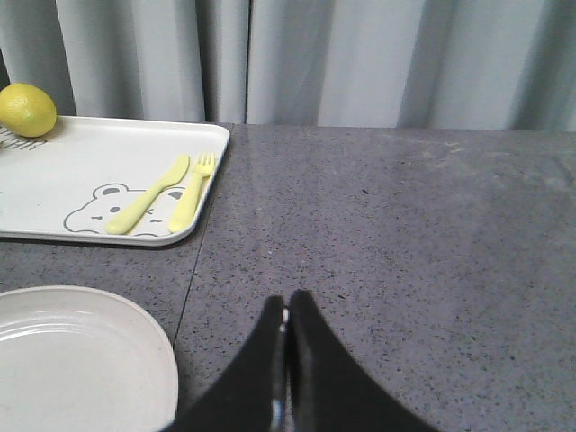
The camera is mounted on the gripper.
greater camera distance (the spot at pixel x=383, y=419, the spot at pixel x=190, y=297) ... spot at pixel x=190, y=297
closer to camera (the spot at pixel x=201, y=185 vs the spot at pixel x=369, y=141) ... spot at pixel x=201, y=185
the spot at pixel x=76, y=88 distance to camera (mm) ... 643
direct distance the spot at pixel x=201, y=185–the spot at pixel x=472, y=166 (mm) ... 342
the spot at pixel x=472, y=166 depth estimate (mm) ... 566
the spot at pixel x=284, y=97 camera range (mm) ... 659
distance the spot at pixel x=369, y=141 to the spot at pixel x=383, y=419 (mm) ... 579
